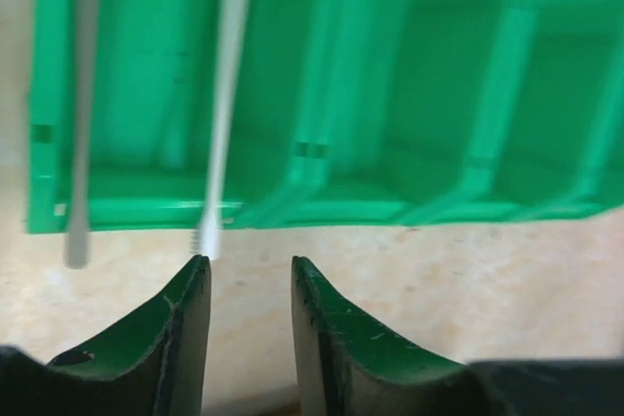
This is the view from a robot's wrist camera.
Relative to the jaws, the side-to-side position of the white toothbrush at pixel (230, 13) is 1.0cm left.
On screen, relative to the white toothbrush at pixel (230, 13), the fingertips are lower.
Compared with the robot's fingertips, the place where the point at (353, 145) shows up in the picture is higher.
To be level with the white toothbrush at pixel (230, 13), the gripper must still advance 15.1cm.
